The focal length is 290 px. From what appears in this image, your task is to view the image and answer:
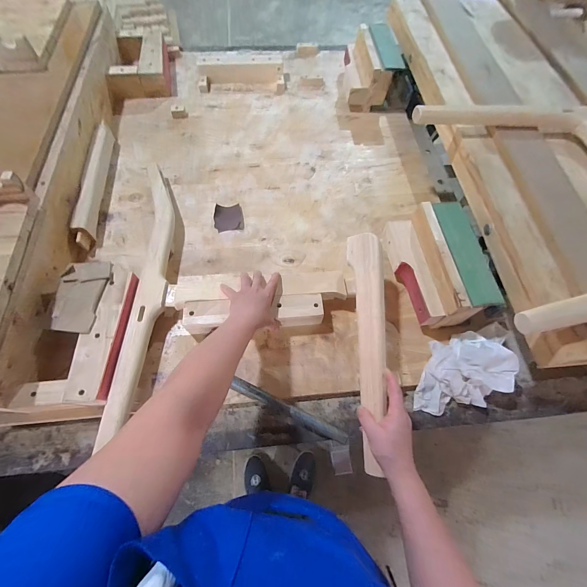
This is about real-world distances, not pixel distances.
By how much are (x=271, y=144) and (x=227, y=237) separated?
0.350 m

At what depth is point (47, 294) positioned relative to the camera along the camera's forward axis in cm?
59.7

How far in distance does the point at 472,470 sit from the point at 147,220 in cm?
156.8

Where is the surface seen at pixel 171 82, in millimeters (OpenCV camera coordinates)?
(-414, -714, 996)

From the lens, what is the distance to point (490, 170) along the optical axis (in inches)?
24.92

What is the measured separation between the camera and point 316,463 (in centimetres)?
116.3

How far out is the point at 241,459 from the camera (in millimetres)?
1178

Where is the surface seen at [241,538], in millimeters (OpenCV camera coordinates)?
(-40, 189, 226)

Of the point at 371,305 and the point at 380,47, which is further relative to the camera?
the point at 380,47

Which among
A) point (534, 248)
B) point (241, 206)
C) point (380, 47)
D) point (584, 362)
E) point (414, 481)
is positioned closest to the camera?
point (414, 481)

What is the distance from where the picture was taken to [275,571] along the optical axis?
213 millimetres

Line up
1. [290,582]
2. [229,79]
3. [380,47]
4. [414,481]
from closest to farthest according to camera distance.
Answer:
[290,582] < [414,481] < [380,47] < [229,79]

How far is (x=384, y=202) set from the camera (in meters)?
0.805

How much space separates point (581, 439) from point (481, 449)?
51.8 cm

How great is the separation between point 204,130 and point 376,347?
82.9 centimetres

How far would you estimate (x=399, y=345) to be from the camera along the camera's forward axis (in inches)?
25.05

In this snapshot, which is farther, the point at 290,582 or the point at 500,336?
the point at 500,336

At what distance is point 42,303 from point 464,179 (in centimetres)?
94.2

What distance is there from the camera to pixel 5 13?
32.52 inches

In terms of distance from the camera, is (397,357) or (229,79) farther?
(229,79)

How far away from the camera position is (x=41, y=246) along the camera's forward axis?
58.8 cm

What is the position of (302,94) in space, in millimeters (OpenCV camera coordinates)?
(31, -672, 991)

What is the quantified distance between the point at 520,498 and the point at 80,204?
185.6 cm
